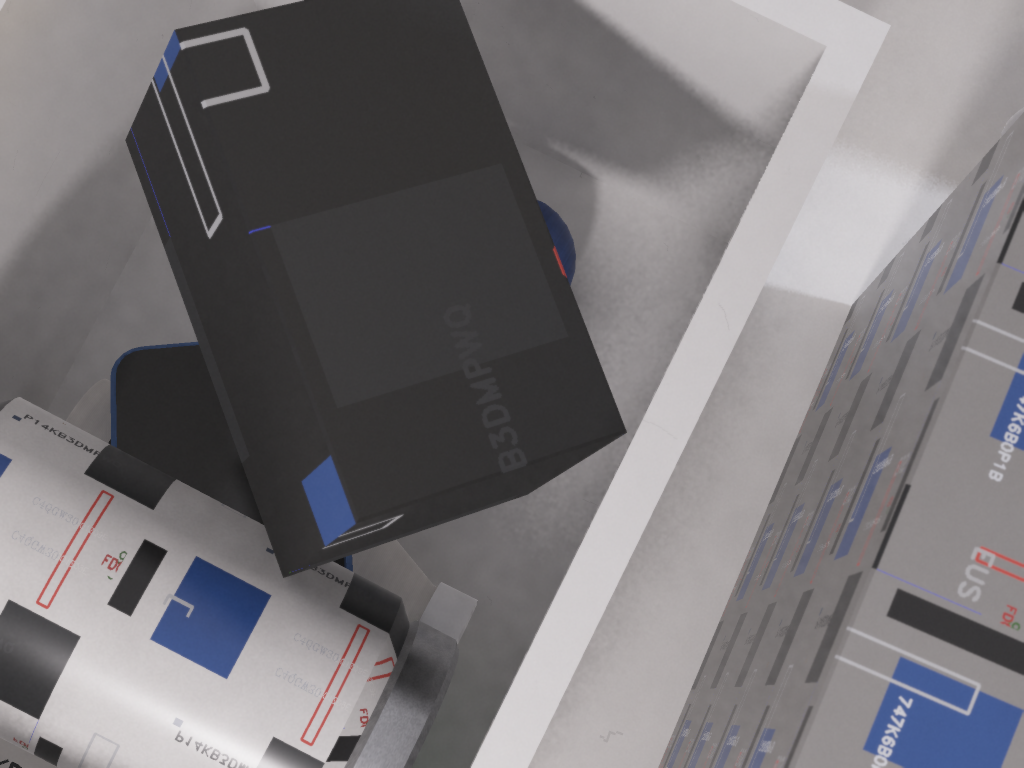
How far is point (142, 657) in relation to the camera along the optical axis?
0.517 metres

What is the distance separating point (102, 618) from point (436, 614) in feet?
0.518

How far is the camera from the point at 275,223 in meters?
0.483

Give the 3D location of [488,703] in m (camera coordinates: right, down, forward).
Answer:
(-0.008, 0.104, 0.689)

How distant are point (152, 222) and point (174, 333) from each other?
0.127ft

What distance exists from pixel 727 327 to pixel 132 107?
0.230m

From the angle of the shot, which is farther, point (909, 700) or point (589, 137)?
point (589, 137)

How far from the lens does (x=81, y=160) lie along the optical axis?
0.610 meters

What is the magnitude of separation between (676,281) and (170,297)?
0.169 m

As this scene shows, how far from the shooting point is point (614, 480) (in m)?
0.482

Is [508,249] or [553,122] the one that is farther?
[553,122]

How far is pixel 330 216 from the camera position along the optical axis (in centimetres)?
48.8

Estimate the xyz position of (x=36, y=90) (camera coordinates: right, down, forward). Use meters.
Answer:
(-0.123, -0.076, 0.547)

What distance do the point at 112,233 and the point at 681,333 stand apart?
189 mm

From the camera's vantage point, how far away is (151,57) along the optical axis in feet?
2.061

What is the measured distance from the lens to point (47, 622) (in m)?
0.516

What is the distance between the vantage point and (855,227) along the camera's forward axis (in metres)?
0.716

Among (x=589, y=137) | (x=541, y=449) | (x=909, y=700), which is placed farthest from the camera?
(x=589, y=137)

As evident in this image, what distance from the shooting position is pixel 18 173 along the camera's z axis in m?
0.564

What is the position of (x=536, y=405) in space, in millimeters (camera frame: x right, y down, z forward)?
(6, 5, 493)

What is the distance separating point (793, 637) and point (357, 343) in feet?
0.394

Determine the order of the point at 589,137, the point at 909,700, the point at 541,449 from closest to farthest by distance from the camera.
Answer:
1. the point at 909,700
2. the point at 541,449
3. the point at 589,137
